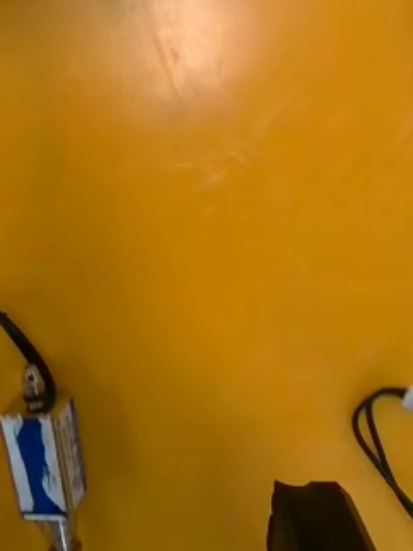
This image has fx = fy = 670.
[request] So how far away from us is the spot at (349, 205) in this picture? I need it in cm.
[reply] 17.9
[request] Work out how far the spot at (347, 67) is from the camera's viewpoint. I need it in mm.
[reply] 169
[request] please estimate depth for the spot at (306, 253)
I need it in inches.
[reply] 7.1
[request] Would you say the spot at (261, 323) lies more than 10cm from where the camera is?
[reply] Yes.
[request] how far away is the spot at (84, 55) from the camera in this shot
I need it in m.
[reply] 0.158
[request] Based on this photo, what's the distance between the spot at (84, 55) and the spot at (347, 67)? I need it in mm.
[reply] 66
